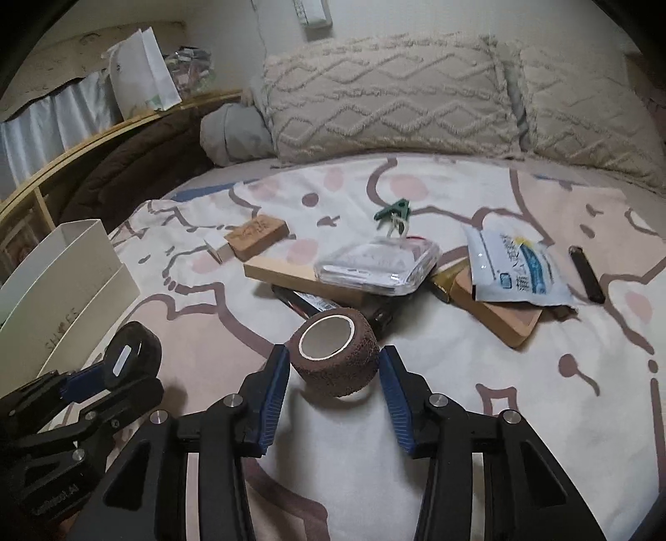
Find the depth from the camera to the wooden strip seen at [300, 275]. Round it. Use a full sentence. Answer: Measured from the camera, the wooden strip seen at [300, 275] is 18 cm away.
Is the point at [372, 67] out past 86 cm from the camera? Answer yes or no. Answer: no
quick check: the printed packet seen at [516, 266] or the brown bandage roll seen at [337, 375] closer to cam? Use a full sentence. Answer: Looking at the printed packet seen at [516, 266] and the brown bandage roll seen at [337, 375], what sits nearer the lens is the brown bandage roll.
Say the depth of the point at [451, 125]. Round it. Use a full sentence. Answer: The range from the camera to the point at [451, 125] is 47 cm.
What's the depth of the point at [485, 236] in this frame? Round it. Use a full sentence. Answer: The range from the camera to the point at [485, 236] is 16 cm.
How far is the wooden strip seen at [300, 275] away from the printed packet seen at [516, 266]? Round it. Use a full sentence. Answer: The printed packet seen at [516, 266] lies at a distance from the wooden strip seen at [300, 275] of about 15 cm.
